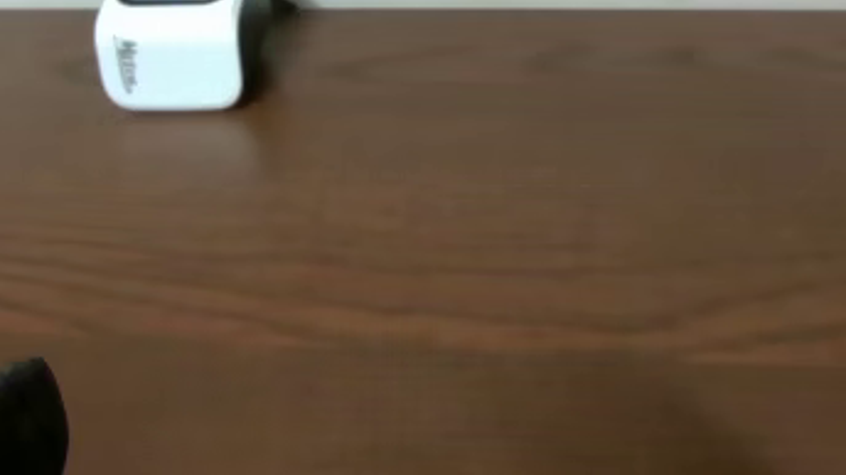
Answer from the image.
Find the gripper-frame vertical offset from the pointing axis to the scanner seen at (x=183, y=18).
6.0 centimeters down.
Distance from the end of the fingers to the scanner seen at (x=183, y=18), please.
Approximately 41.0 centimeters.
